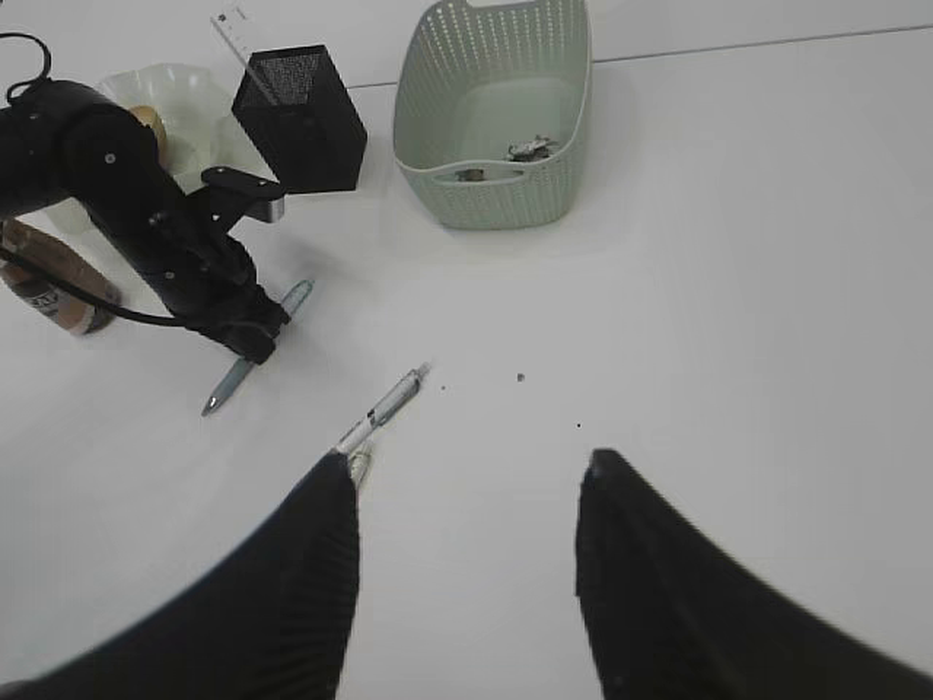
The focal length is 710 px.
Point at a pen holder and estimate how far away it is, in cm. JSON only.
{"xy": [293, 105], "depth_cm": 58.9}
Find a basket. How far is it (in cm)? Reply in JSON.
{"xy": [493, 80], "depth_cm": 70.2}
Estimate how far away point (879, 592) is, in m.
0.42
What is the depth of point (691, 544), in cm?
8.7
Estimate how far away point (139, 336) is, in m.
0.65
